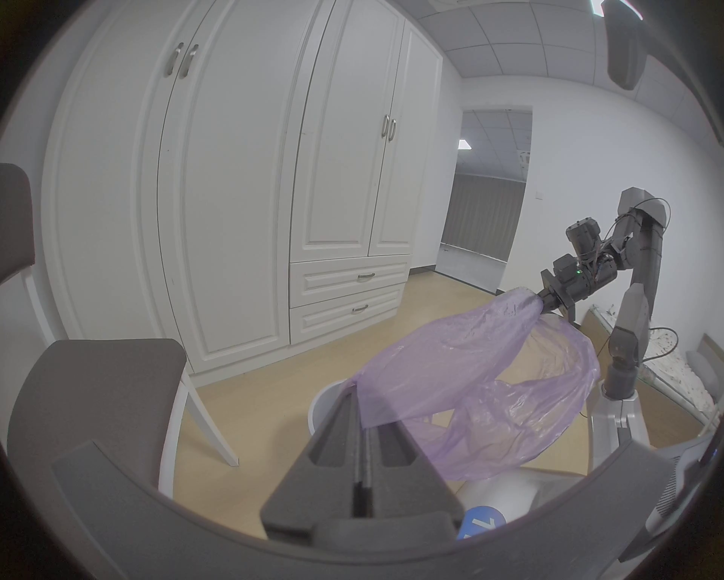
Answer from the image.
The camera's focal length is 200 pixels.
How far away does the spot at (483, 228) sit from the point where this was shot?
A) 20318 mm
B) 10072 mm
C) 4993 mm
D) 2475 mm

C

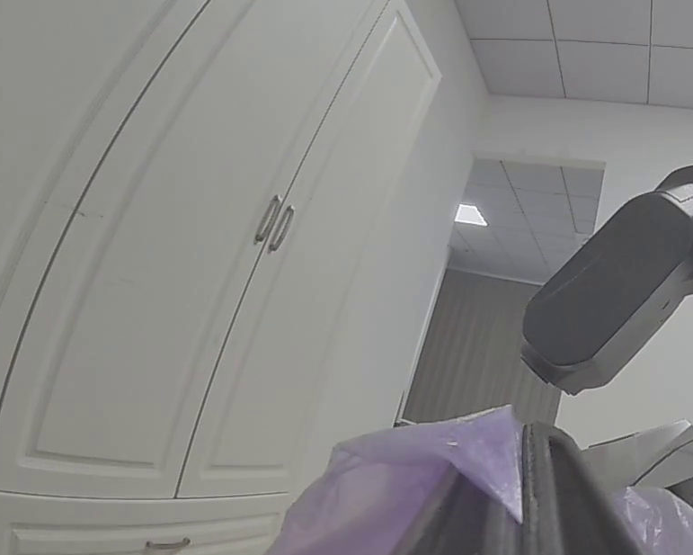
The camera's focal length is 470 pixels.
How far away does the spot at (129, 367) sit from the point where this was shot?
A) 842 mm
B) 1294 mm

A

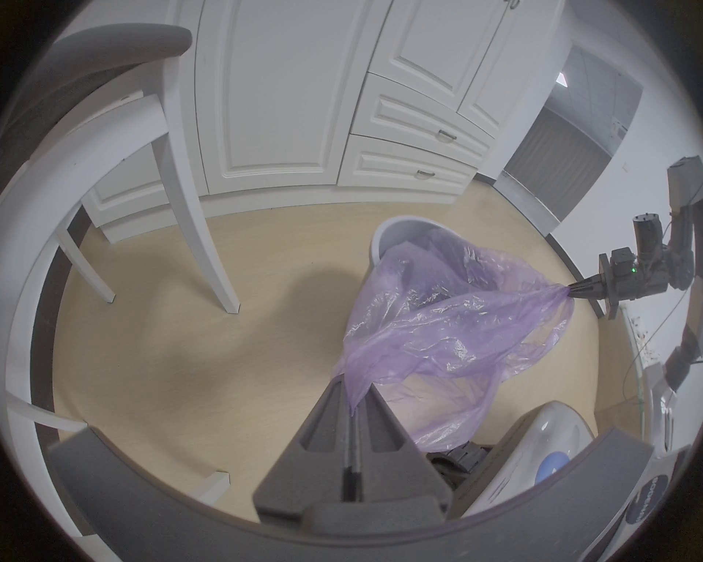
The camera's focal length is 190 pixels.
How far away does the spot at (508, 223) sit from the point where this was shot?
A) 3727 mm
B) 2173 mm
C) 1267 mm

C

